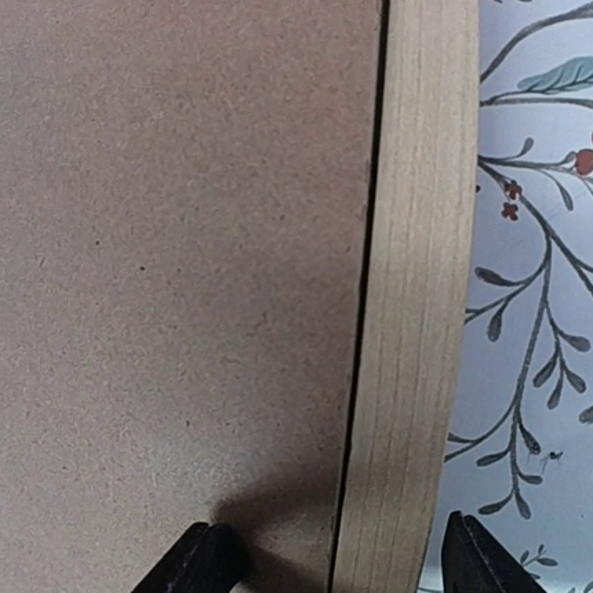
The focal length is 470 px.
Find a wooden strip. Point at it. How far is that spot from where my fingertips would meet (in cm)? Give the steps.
Where the fingertips would meet: pixel (333, 543), depth ~ 9.3 cm
Wooden strip: pixel (424, 207), depth ~ 8.8 cm
Forward = object depth - fingertip depth = 8.8 - 9.3 = -0.5 cm
Right of the fingertips ~ 1.7 cm
Down from the fingertips ~ -7.1 cm
Total distance = sqrt(forward**2 + right**2 + down**2) = sqrt((-0.5)**2 + 1.7**2 + (-7.1)**2) = 7.3 cm
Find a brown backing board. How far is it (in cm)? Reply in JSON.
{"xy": [126, 156], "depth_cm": 10.9}
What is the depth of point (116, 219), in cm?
11.1
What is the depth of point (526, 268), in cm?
10.0
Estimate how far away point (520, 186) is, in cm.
9.9
